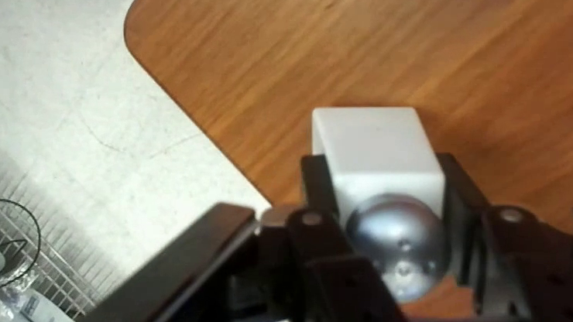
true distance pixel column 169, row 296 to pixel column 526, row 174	137 mm
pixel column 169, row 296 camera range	103 mm
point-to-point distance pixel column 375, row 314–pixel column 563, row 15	131 mm
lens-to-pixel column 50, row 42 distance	1098 mm
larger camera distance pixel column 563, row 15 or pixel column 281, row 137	Pixel column 281, row 137
